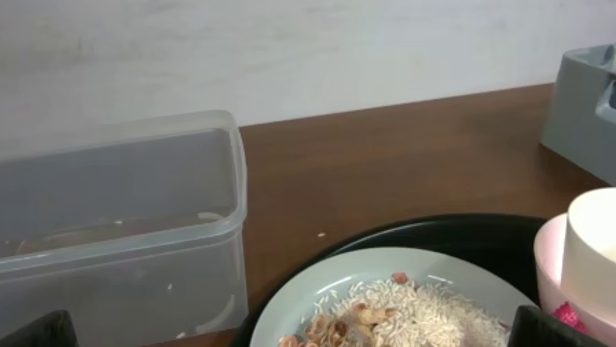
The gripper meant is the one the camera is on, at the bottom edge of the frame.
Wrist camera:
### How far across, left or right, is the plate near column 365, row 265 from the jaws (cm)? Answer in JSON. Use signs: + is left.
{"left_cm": -5.1}

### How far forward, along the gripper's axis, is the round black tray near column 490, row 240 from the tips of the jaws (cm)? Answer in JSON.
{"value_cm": 23.5}

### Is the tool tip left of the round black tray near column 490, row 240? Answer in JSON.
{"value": true}

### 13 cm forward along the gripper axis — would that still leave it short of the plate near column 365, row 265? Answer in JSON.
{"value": true}

